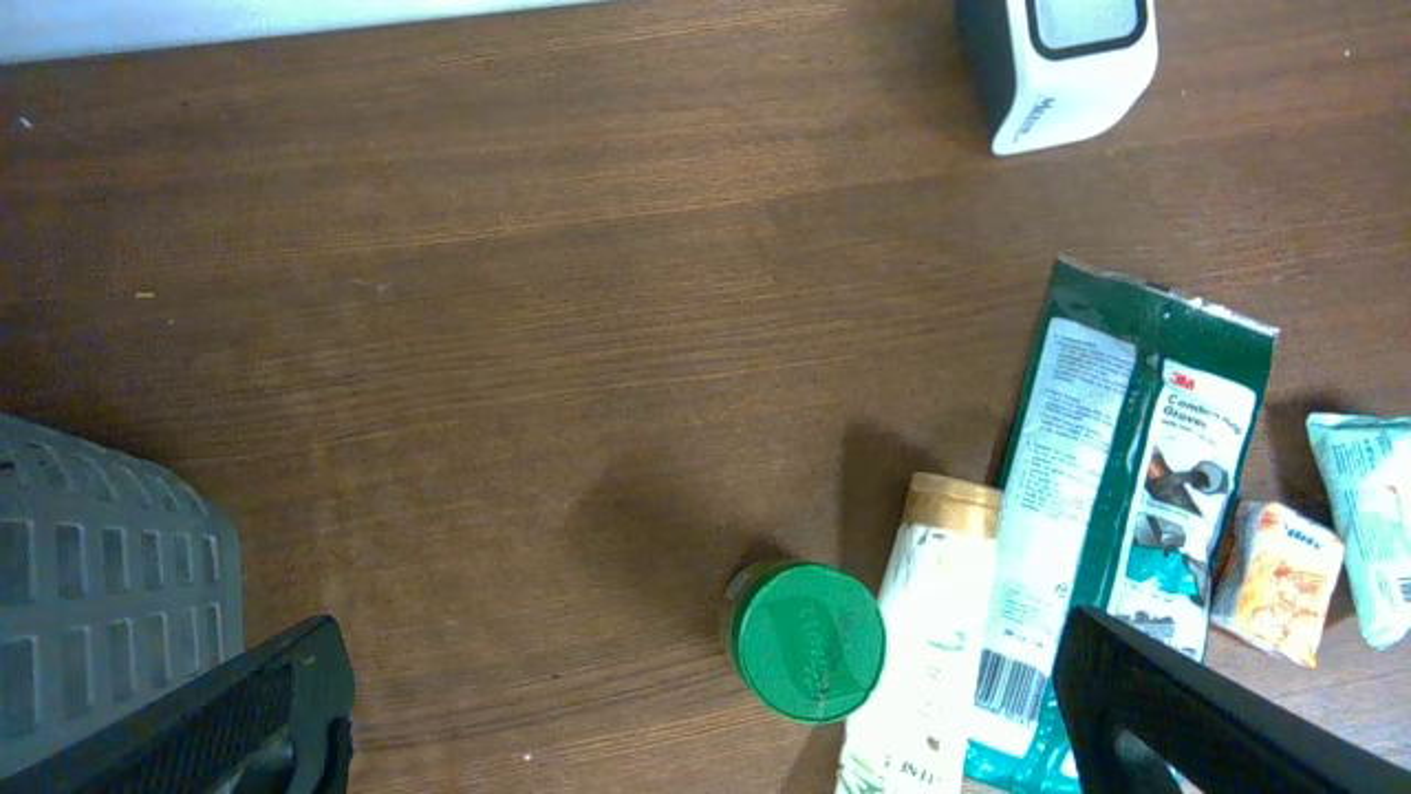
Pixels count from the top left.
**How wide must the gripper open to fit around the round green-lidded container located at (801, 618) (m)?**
About 0.070 metres.

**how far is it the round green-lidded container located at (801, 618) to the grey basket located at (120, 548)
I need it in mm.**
About 263 millimetres.

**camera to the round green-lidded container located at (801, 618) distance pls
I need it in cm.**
About 30.9 centimetres.

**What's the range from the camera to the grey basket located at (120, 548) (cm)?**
About 25.8 centimetres.

